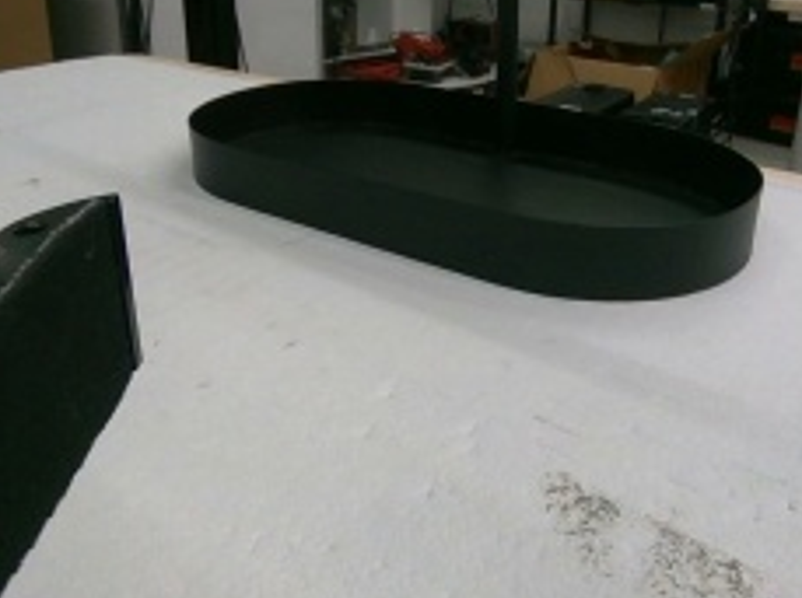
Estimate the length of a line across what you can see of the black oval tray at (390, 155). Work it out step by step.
Physical span ≈ 25.3 cm
Edge pixels: (193, 141), (750, 234)
Apparent span = √((750 - 193)² + (234 - 141)²) = 565 px
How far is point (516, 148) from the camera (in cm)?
43.6
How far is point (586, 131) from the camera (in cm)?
41.7
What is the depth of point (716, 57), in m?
2.774
